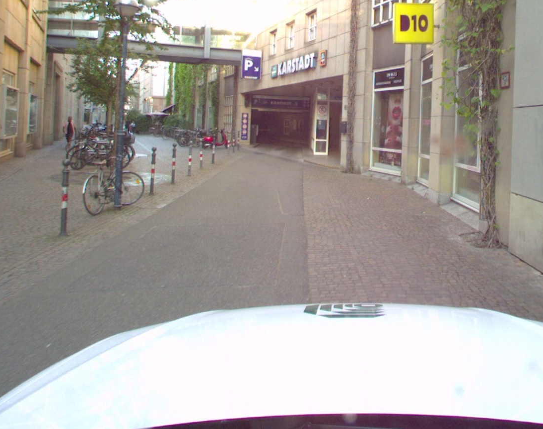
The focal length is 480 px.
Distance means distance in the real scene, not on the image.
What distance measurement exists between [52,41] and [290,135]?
16.5 m

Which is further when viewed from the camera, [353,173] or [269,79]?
[269,79]

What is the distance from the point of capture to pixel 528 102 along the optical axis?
16.0 feet

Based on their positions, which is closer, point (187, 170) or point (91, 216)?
point (91, 216)

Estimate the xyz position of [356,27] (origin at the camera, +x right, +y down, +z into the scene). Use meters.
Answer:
(2.79, -5.92, 14.56)

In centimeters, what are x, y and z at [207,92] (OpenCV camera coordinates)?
(-485, -963, 3835)

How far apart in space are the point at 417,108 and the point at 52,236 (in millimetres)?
8609

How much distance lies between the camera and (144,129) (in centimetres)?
5265

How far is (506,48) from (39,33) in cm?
2255

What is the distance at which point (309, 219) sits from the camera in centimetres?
793

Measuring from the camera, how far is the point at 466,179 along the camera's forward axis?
9.13m

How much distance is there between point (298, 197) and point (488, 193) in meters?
4.51

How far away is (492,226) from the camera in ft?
20.4

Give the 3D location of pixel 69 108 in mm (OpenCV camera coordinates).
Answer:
(-17607, -9513, 44900)

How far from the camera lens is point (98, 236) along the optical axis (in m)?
7.45

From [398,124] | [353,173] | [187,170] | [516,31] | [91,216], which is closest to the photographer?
[516,31]

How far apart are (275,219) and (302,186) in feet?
13.0

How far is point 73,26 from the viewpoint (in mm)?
24854

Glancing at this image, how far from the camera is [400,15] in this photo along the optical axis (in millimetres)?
8990

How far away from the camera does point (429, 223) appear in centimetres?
742

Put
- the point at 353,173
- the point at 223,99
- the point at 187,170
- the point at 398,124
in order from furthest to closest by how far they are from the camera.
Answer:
the point at 223,99
the point at 187,170
the point at 353,173
the point at 398,124

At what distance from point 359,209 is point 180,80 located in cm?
4294

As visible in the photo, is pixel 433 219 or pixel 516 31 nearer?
pixel 516 31
